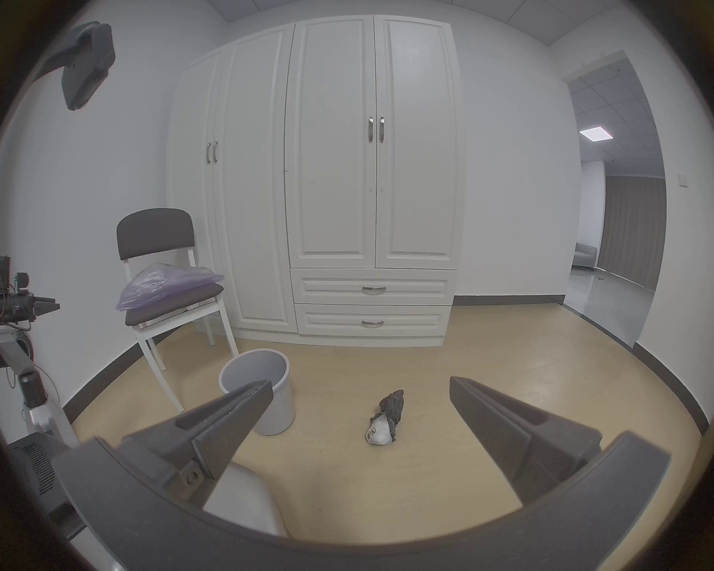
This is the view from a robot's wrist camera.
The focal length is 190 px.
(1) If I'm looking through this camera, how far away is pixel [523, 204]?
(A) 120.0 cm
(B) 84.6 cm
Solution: A
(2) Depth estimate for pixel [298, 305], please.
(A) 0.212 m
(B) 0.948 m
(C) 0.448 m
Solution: B
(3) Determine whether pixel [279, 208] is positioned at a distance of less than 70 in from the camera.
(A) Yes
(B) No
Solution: A
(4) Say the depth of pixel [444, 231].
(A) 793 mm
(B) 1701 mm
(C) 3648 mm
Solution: A
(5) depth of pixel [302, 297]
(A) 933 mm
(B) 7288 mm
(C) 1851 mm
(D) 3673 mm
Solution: A
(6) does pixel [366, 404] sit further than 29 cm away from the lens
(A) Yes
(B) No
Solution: A
